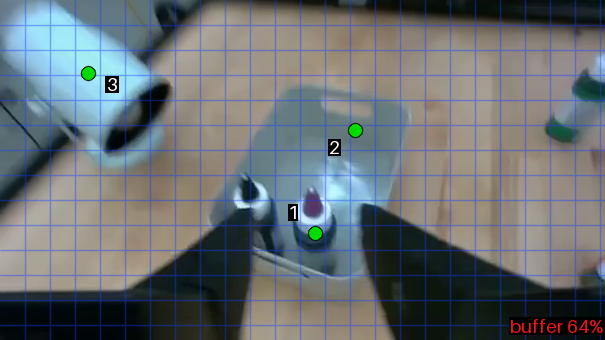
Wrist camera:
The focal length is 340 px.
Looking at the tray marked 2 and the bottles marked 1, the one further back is the tray.
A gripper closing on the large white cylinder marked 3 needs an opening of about 4.0 in.
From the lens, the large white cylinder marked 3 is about 13.6 in away.
